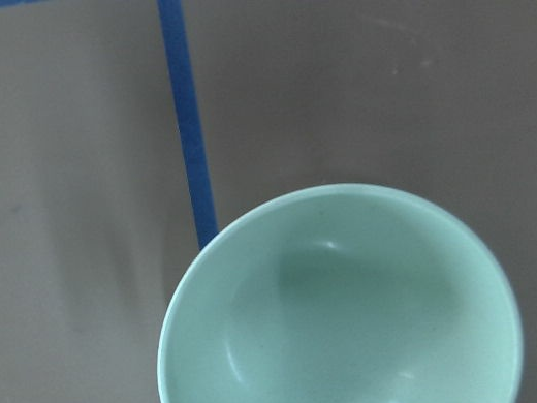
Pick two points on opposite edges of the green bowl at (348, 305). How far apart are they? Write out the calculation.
True span ~ 13.7 cm
Edges: (160, 339), (520, 339)
Span in pixels = 520 - 160 = 360 px
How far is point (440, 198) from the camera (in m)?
0.21
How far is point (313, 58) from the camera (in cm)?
19.9
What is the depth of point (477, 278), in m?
0.19
